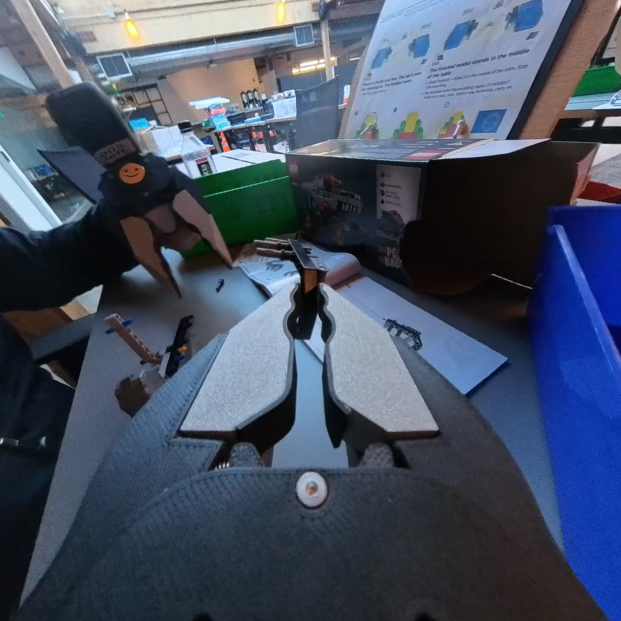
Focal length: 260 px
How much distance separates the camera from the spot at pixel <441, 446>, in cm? 6.1
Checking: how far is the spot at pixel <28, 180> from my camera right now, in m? 4.303
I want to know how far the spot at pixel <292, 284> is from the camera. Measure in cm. 13.1
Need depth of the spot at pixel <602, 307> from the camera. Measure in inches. 9.0
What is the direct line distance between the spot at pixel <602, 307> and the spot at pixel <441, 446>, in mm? 281
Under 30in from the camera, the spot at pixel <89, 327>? yep
